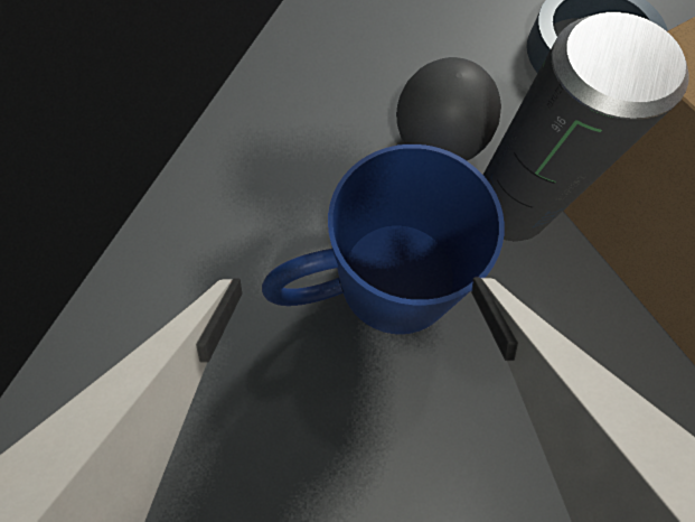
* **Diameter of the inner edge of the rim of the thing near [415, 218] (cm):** 7.5
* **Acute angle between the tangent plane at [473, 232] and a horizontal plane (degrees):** 89
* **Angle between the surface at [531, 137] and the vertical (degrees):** 0
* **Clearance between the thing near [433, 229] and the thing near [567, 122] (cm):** 2.7
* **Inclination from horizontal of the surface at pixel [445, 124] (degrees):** 50
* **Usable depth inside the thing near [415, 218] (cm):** 8.8
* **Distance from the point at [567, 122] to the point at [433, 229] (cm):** 11.0
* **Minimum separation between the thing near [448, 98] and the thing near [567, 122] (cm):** 1.0
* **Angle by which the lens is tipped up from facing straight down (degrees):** 19
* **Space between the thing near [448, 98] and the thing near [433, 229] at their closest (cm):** 3.6
